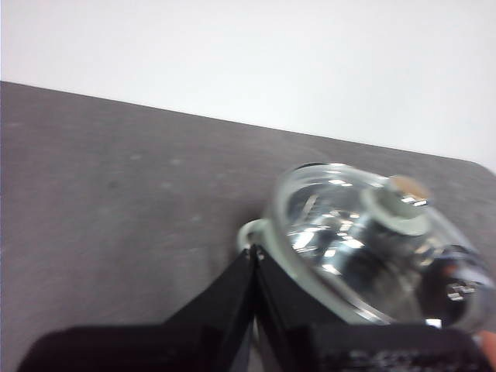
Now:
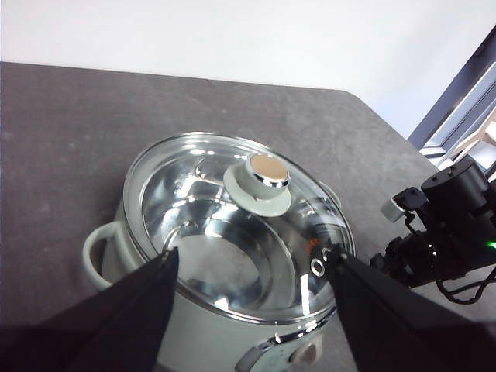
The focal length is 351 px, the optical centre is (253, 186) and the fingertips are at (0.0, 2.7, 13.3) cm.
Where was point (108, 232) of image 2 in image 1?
[259, 226]
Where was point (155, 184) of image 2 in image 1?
[296, 200]
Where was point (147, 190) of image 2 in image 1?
[291, 201]
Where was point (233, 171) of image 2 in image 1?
[373, 192]
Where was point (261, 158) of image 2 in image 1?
[403, 180]
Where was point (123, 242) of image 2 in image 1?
[271, 236]
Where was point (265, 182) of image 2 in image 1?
[406, 201]
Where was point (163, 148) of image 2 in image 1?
[306, 172]
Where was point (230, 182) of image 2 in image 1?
[371, 199]
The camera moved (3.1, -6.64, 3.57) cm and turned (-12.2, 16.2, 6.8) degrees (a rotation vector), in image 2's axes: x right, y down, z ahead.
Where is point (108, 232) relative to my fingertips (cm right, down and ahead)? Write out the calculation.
Same point in image 1: (259, 226)
Lens distortion: small
With the camera's turn undone = (259, 226) rotated by (12.2, -16.2, -6.8) degrees = (158, 156)
Parallax in y = 156 - 232 = -76 px
Pixels from centre = 156 - 186 = -30 px
Depth = (focal length * move down - pixels from centre * move ahead) / parallax = (351 * (-6.64) - (-30) * 3.57) / (-76) = (-2330.64 - (-107.1)) / (-76) = -2223.54 / (-76) = 29.3 cm
Right of the camera = (x - centre x) * depth / focal length = (108 - 253) * 29.3 / 351 = -12.1 cm
Down from the camera = (y - centre y) * depth / focal length = (232 - 186) * 29.3 / 351 = 3.8 cm
From the fingertips = (right, down, depth) - fingertips = (-12.1, 3.8, 29.3) - (0.0, 2.7, 13.3) = (-12.1, 1.1, 16.0) cm
Would the fingertips close on that exact spot? no
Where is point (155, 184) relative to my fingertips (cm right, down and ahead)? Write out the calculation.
Same point in image 1: (296, 200)
Lens distortion: small
With the camera's turn undone = (296, 200) rotated by (12.2, -16.2, -6.8) degrees = (193, 125)
Parallax in y = 125 - 184 = -59 px
Pixels from centre = 125 - 186 = -61 px
Depth = (focal length * move down - pixels from centre * move ahead) / parallax = (351 * (-6.64) - (-61) * 3.57) / (-59) = (-2330.64 - (-217.77)) / (-59) = -2112.87 / (-59) = 35.8 cm
Right of the camera = (x - centre x) * depth / focal length = (155 - 253) * 35.8 / 351 = -10.0 cm
Down from the camera = (y - centre y) * depth / focal length = (184 - 186) * 35.8 / 351 = -0.2 cm
From the fingertips = (right, down, depth) - fingertips = (-10.0, -0.2, 35.8) - (0.0, 2.7, 13.3) = (-10.0, -2.9, 22.5) cm
Would the fingertips close on that exact spot? no
